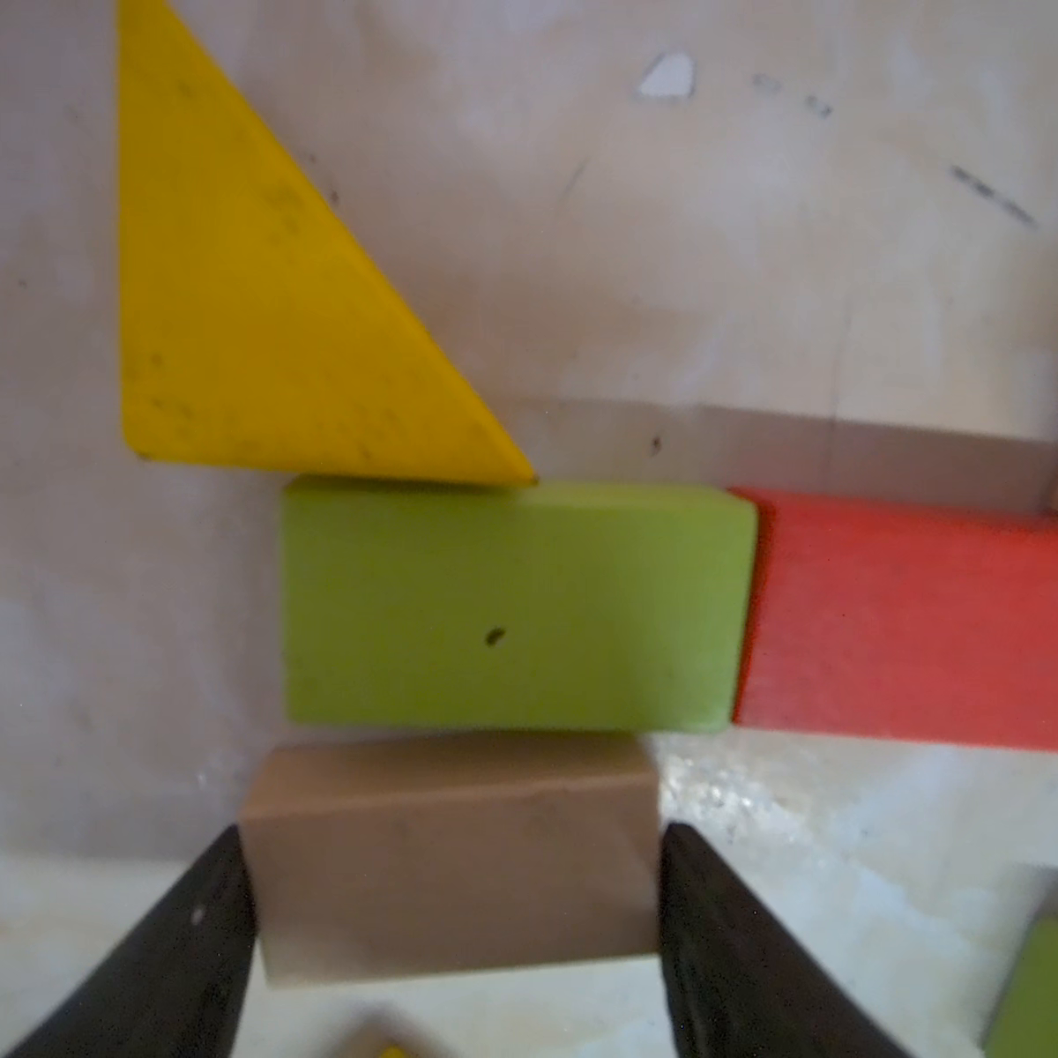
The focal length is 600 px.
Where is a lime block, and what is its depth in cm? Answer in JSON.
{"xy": [513, 604], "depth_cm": 7.7}
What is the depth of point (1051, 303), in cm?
8.4
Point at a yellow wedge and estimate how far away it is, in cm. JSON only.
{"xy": [275, 303], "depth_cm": 5.5}
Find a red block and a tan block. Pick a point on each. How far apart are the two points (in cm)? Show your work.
Red block: at (964, 632), depth ≈ 7.8 cm
Tan block: at (454, 881), depth ≈ 8.1 cm
Offset across the image ≈ 7.4 cm
Depth offset = 8.1 - 7.8 = 0.3 cm
Straight-line distance = √(offset across the image² + depth offset²) = √(7.4² + 0.3²) = 7.4 cm
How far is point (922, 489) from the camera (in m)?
0.089
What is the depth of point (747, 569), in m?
0.076
